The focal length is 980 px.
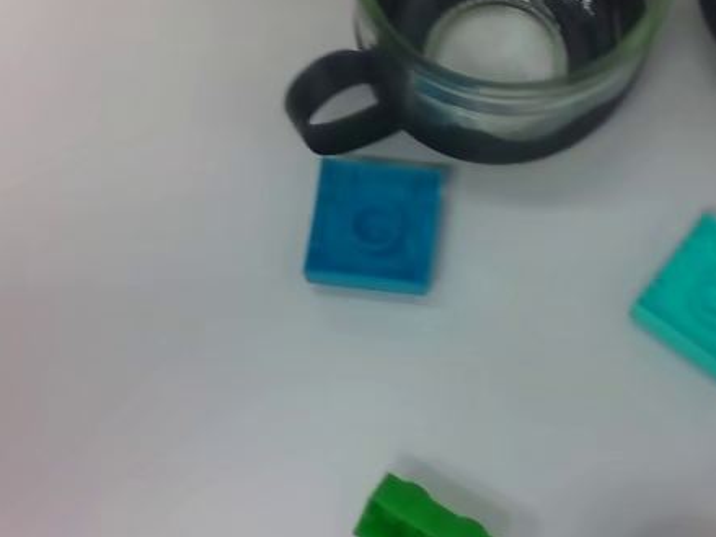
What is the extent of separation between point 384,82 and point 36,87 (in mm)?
102

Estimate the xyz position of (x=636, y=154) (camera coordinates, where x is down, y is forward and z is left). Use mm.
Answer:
(-32, 274, -78)

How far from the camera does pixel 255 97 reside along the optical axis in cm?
28.9

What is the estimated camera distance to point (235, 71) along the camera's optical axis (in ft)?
0.96

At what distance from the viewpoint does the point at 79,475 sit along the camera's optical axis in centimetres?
25.7

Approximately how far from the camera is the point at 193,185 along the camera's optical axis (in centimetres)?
28.1

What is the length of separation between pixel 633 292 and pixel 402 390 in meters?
0.07

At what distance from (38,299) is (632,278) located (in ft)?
0.52

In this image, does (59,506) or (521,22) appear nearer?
(59,506)

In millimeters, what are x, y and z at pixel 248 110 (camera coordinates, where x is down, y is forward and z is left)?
(-45, 288, 31)

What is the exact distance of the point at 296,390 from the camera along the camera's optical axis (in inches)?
10.21

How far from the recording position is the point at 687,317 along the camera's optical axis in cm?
25.4

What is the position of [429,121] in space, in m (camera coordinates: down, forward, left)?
(-0.040, 0.268, -0.019)

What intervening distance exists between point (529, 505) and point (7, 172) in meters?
0.17

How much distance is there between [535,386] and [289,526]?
2.85 inches

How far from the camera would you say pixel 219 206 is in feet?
0.91

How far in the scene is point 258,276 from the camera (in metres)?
0.27

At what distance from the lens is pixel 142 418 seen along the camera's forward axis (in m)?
0.26

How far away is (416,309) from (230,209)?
0.195 ft

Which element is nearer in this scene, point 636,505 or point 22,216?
point 636,505
